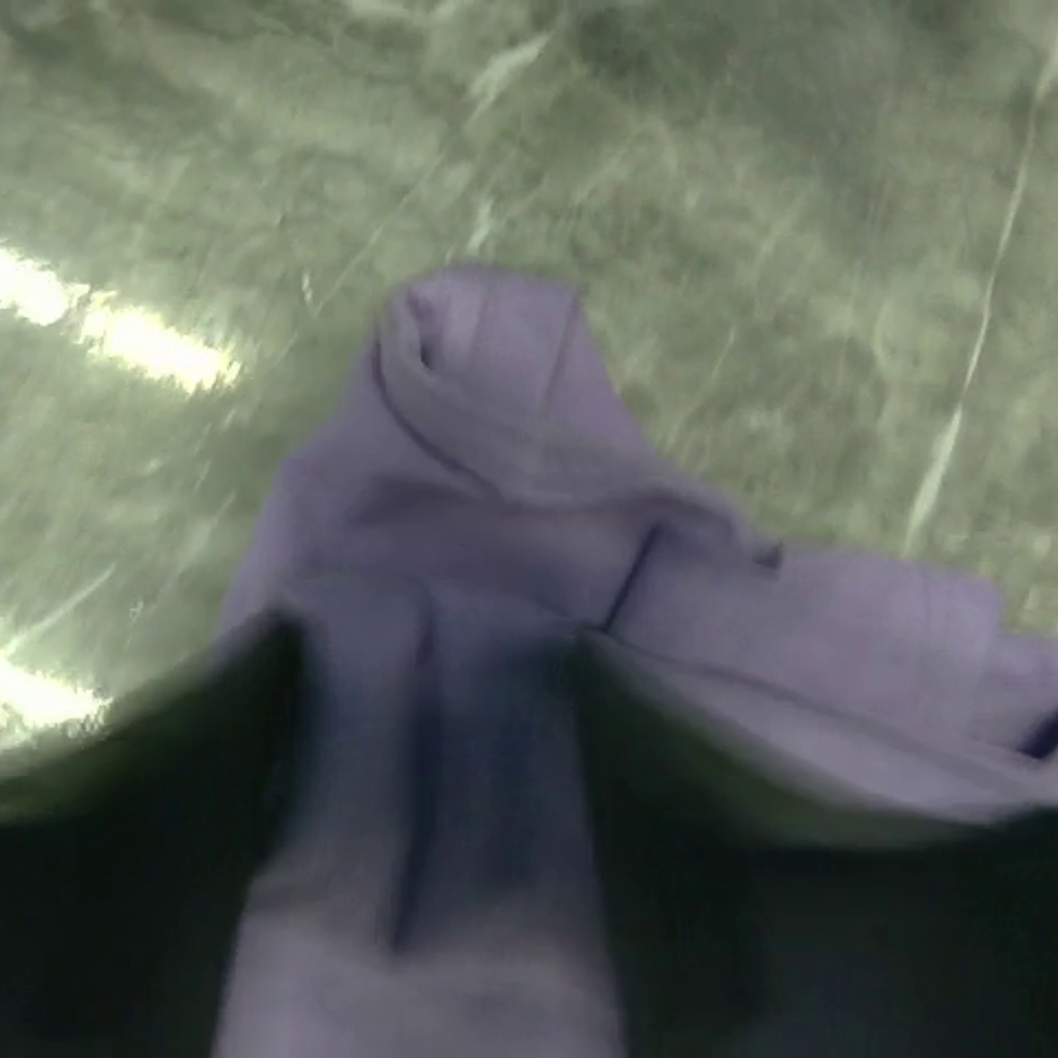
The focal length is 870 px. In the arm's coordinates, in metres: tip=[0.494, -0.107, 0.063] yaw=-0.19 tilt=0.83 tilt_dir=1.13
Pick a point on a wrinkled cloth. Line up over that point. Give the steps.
Wrinkled cloth: pixel (481, 519)
Where the gripper would land: (405, 616)
Gap right in the picture ≈ 0.018 m
Gap up in the picture ≈ 0.019 m
Picture right, in the arm's axes = (cos(yaw), sin(yaw)) = (cos(-0.19), sin(-0.19)) = (0.982, -0.189)
Picture up, in the arm's axes = (-sin(yaw), cos(yaw)) = (0.189, 0.982)
Move = gap right × picture right + gap up × picture up = 0.018 × (0.982, -0.189) + 0.019 × (0.189, 0.982) = (0.021, 0.015) m
Goal = tip + move = (0.494, -0.107) + (0.021, 0.015) = (0.515, -0.092) m
Length of the move = √(0.021² + 0.015²) = 0.026 m
Lined up before the move (within 0.02 m)? 0.026 ≥ 0.02, so no
